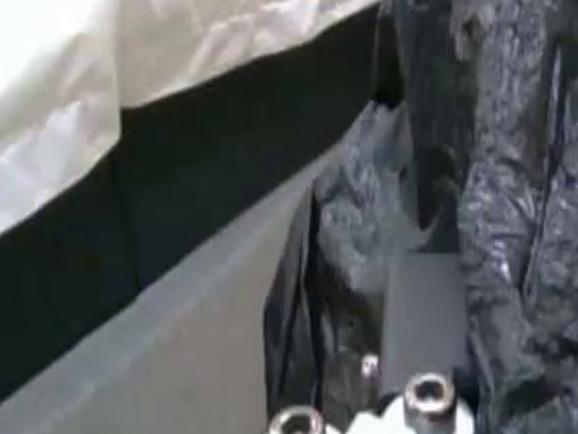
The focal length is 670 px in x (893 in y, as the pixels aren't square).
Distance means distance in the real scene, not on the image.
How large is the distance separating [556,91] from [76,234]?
0.486 metres

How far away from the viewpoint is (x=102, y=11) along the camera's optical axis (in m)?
0.459

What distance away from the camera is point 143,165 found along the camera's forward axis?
58.9 cm

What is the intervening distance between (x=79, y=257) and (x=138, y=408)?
10.0 centimetres

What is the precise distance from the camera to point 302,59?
773 mm

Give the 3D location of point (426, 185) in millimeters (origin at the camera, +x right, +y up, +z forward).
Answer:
(27, 5, 128)

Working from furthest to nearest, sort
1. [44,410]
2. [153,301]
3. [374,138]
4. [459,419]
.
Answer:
1. [153,301]
2. [44,410]
3. [374,138]
4. [459,419]

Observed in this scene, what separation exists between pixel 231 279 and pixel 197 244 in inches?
1.59

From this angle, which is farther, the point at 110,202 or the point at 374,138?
the point at 110,202

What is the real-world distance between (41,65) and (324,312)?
33.0 centimetres

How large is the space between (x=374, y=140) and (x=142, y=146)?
1.500 feet

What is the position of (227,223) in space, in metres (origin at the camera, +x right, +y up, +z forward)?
(-0.057, -0.006, 0.692)

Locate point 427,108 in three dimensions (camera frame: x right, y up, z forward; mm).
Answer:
(27, 16, 127)

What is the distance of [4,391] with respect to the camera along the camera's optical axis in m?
0.497

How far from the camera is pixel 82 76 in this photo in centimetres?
45.9

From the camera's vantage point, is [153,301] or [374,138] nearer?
[374,138]

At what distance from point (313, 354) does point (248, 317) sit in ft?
1.748

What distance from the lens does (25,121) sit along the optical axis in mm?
435

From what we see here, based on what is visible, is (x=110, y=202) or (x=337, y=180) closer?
(x=337, y=180)

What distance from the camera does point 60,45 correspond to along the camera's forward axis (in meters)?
0.439

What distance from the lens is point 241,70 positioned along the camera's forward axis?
2.245 feet

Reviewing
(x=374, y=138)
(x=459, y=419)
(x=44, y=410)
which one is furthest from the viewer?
(x=44, y=410)

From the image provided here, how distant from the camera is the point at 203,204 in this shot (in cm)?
65.8
